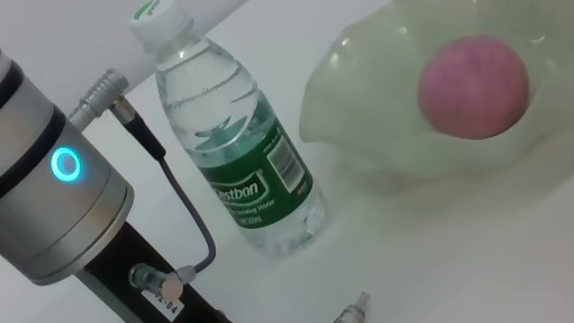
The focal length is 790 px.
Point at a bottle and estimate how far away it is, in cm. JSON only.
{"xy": [226, 127], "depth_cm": 46.4}
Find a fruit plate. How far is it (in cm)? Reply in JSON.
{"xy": [552, 3], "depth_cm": 52.9}
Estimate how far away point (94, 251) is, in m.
0.303
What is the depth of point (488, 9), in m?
0.564
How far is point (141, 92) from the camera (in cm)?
87.9
